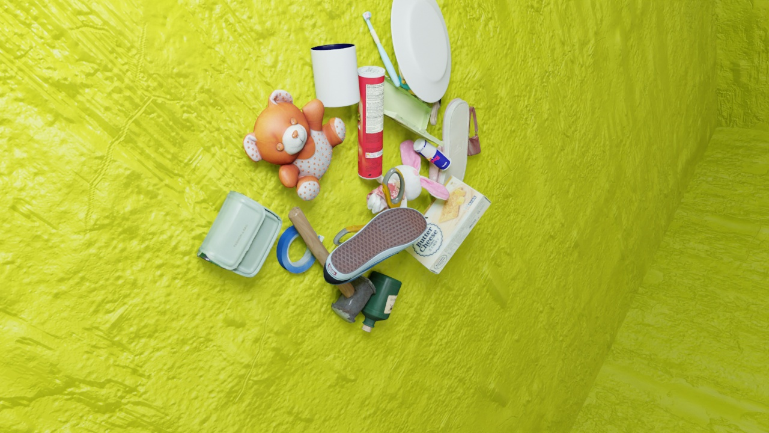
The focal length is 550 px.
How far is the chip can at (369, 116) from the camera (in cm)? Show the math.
Edge pixels: (371, 66), (371, 179)
Actual size across the view: about 22.0 cm
Size in the image = 179 - 66 = 113 px
Distance from the camera = focal length * actual size / size in the image = 550 * 22.0 / 113 = 107.1 cm
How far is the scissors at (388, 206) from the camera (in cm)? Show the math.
Edge pixels: (402, 174), (339, 251)
Actual size across the view: about 20.2 cm
Size in the image = sqrt((402 - 339)^2 + (251 - 174)^2) = 99 px
Distance from the camera = focal length * actual size / size in the image = 550 * 20.2 / 99 = 112.2 cm
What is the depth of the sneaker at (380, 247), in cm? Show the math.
Edge pixels: (323, 276), (424, 216)
Actual size across the view: about 23.1 cm
Size in the image = sqrt((424 - 323)^2 + (276 - 216)^2) = 117 px
Distance from the camera = focal length * actual size / size in the image = 550 * 23.1 / 117 = 108.6 cm
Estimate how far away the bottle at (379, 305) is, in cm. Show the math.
Edge pixels: (387, 275), (367, 331)
Actual size across the view: about 13.4 cm
Size in the image = sqrt((387 - 367)^2 + (331 - 275)^2) = 59 px
Distance from the camera = focal length * actual size / size in the image = 550 * 13.4 / 59 = 124.9 cm
